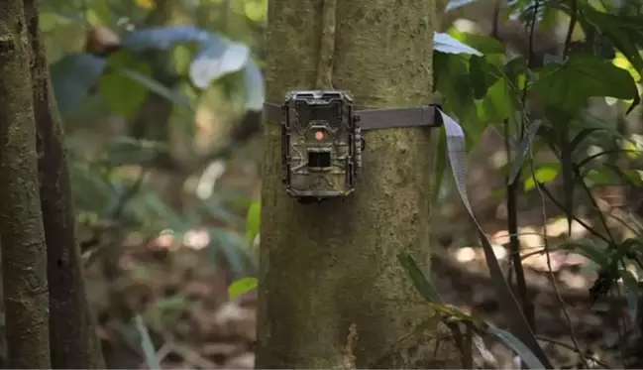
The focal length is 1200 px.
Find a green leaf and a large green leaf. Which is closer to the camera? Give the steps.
Green leaf: at (583, 82), depth ≈ 154.7 cm
Large green leaf: at (205, 59), depth ≈ 213.2 cm
Compare the depths: 154.7 < 213.2
Closer to the camera: green leaf
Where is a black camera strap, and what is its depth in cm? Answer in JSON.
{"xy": [376, 117], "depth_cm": 147.2}
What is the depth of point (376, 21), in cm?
147.0
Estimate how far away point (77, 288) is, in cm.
153.7
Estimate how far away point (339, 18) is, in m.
1.47
